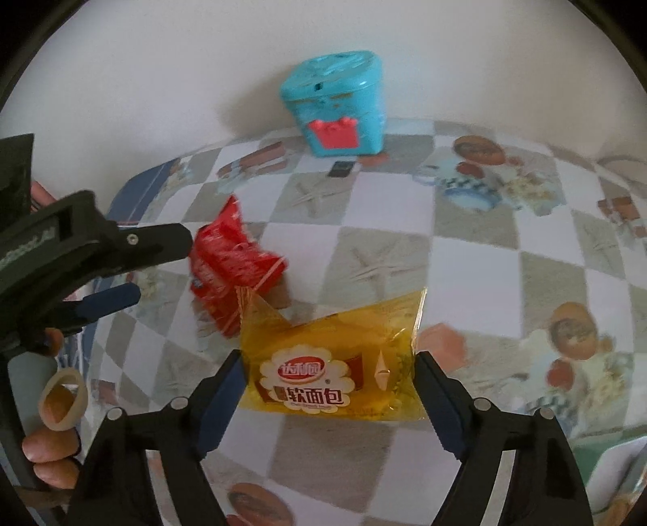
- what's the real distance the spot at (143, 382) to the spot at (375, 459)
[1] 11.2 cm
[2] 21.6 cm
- 2
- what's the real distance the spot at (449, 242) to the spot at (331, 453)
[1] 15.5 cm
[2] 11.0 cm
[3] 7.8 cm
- 1
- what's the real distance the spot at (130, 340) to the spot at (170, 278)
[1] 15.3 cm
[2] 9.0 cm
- 2
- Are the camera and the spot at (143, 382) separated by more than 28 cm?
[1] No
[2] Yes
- 1
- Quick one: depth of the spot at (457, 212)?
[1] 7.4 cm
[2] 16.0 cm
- 2
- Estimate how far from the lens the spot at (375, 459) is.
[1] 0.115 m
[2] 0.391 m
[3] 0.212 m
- 1
